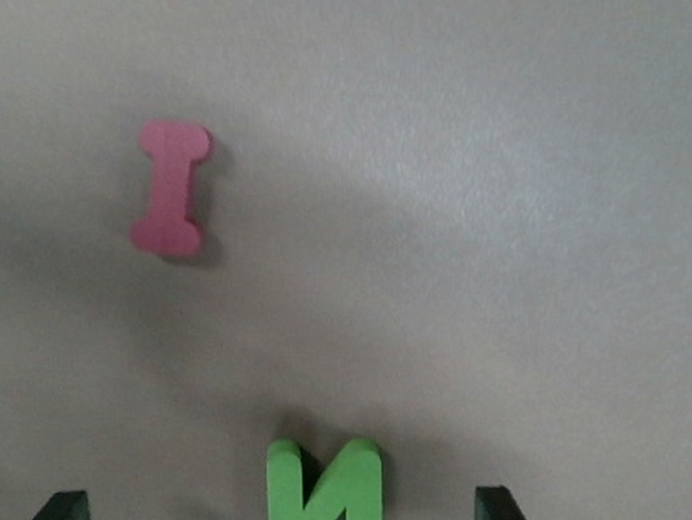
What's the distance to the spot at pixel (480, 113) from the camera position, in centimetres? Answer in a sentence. In this image, the depth of the spot at pixel (480, 113) is roughly 16.6 centimetres.
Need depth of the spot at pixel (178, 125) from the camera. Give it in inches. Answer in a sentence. From the lens, the spot at pixel (178, 125) is about 6.1 inches away.
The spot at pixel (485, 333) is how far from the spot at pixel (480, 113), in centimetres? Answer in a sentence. From the spot at pixel (480, 113) to the spot at pixel (485, 333) it is 5.6 centimetres.
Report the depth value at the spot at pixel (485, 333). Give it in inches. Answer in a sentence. The camera is separated from the spot at pixel (485, 333) by 6.7 inches.
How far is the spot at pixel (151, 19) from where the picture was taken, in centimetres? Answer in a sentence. From the lens, the spot at pixel (151, 19) is about 16.0 centimetres away.
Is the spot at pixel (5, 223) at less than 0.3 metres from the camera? Yes.
